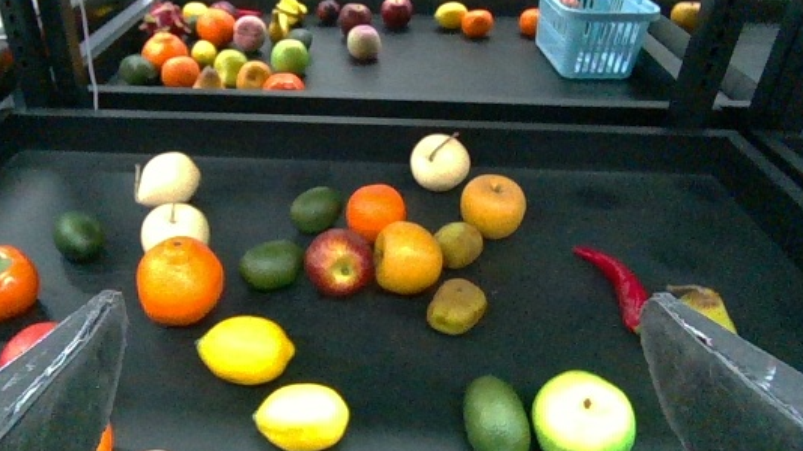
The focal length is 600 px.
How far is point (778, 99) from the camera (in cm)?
95.7
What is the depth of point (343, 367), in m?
0.625
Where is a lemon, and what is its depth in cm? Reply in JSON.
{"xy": [301, 417], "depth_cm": 53.0}
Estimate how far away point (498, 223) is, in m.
0.779
